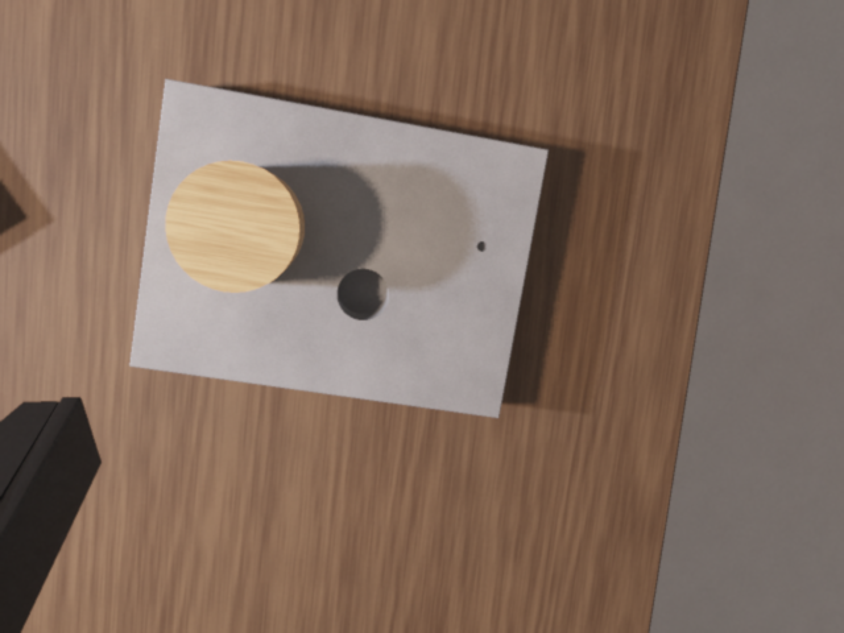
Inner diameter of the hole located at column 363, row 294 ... 1.0 inches
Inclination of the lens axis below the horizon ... 80 deg
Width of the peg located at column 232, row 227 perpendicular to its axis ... 2.1 inches
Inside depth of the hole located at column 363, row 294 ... 1.0 inches
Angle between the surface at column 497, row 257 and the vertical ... 90 deg
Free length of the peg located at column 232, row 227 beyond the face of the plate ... 1.8 inches
